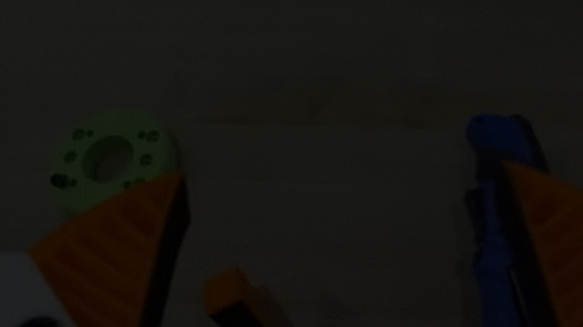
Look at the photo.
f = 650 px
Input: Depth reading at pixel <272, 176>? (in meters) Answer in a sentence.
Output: The image puts pixel <272, 176> at a depth of 0.467 m.
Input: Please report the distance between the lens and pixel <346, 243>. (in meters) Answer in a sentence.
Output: Relative to the camera, pixel <346, 243> sits at a depth of 0.433 m.
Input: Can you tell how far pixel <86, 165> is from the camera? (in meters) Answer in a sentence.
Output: Pixel <86, 165> sits 0.480 m from the camera.
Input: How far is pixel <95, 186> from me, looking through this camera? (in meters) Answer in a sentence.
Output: Pixel <95, 186> appears at a camera distance of 0.462 m.
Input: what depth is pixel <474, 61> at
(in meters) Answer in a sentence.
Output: The estimated depth of pixel <474, 61> from the camera is 0.485 m.
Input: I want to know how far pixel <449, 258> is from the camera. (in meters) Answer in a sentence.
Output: Looking through the camera, pixel <449, 258> is about 0.416 m away.
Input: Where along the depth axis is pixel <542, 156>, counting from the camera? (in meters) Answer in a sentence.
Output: The distance between the lens and pixel <542, 156> is 0.407 m.
